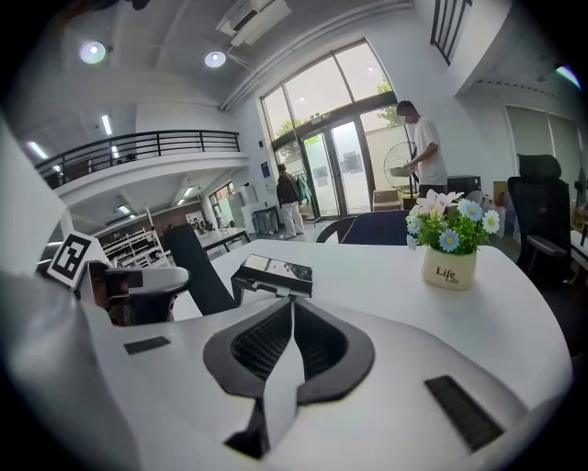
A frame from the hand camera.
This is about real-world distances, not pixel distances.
[request] Straight-line distance, the spot at (335, 113) to the spot at (387, 123)?
[reply] About 3.8 feet.
[request] Estimate the distance between the camera and the spot at (231, 150).
[reply] About 13.3 feet.
[request] Let me check the distance from the spot at (221, 160) to the spot at (296, 102).
[reply] About 8.8 feet.
[request] How much larger is the depth of the spot at (221, 160) than that of the spot at (296, 102)?
[reply] About 2.1 feet.
[request] How far does the camera sit from the spot at (240, 250)?
[reply] About 2.5 feet.
[request] Give me the depth of the spot at (335, 113).
[reply] About 8.4 feet.
[request] How far away from the viewer does the spot at (171, 180) sit?
[reply] About 11.2 feet.
[request] Where along the depth axis is the spot at (387, 123), counting from the camera?
[reply] About 7.0 feet.
